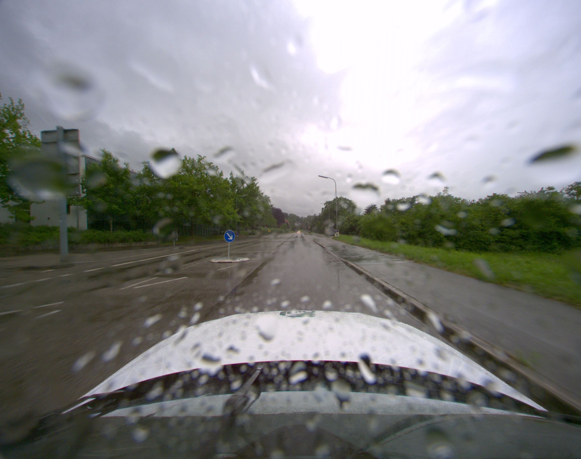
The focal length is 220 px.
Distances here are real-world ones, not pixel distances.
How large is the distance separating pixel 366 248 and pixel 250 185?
4212 centimetres

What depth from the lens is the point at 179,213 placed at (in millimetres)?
31810

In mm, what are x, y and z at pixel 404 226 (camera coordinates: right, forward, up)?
(13698, 27166, 261)

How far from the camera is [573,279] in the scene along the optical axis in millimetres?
4259

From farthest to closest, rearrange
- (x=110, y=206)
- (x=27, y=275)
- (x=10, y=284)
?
(x=110, y=206) → (x=27, y=275) → (x=10, y=284)

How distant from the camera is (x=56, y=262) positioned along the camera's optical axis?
32.8 ft

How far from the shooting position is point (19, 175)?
20.7m

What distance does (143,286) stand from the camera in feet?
19.8

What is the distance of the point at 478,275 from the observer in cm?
551

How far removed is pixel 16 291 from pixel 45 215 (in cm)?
2754

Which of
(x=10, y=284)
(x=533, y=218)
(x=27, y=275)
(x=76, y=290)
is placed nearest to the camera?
(x=76, y=290)

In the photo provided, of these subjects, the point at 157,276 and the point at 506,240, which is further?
the point at 506,240

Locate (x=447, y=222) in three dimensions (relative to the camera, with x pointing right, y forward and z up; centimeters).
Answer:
(1754, 2492, 64)

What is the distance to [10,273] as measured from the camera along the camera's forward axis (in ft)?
26.3

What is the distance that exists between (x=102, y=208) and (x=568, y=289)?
99.9 ft

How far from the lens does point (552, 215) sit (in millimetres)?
23356

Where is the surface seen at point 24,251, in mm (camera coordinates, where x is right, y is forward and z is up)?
(-21372, 17183, -1788)

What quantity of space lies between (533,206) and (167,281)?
35.9 m

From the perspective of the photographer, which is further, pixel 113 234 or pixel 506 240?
pixel 506 240

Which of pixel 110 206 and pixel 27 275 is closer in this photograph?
pixel 27 275

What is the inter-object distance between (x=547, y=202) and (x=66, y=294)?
39531mm

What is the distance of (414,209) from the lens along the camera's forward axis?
27264 millimetres

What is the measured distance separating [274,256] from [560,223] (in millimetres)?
33916
